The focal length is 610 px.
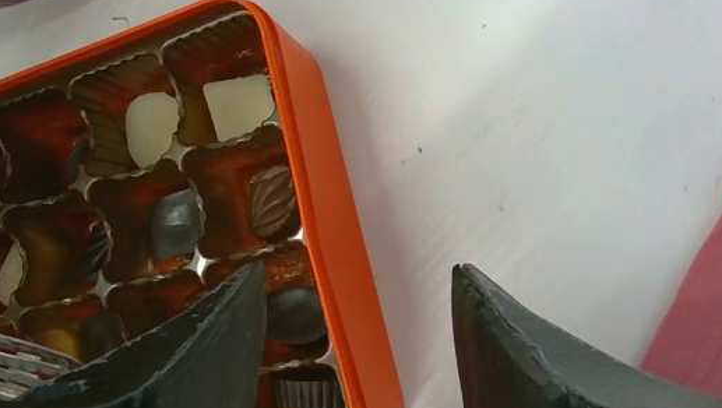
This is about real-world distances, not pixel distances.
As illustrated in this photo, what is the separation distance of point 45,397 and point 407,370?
19.4 cm

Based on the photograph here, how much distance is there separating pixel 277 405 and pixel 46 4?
0.233m

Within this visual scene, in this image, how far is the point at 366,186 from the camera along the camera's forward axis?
0.258m

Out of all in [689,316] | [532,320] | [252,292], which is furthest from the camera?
[689,316]

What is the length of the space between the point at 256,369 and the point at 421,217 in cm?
13.3

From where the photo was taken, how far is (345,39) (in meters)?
0.266

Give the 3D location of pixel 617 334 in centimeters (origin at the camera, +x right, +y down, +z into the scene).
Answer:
(9.8, 5.0, 22.9)

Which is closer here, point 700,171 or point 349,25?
point 700,171

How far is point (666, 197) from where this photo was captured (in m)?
0.228

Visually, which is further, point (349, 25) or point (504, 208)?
point (349, 25)

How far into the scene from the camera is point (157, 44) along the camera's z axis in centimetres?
23.5

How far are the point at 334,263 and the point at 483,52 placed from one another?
0.110 meters

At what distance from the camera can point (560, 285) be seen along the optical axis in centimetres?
23.6

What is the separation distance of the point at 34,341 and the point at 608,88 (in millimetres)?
258

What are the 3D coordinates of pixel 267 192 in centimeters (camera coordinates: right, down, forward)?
(-3.8, -0.5, 24.9)

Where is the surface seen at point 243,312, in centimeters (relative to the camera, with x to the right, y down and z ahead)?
(-2.3, 2.1, 11.8)

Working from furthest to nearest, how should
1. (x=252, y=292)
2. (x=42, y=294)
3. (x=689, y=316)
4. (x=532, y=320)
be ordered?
(x=42, y=294) > (x=689, y=316) > (x=252, y=292) > (x=532, y=320)

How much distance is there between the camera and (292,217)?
0.246m

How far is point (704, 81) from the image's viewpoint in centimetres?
22.8

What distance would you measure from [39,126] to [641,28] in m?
0.255

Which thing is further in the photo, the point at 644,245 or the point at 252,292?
the point at 644,245

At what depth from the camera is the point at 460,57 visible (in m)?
0.252

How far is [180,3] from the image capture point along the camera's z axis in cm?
28.8
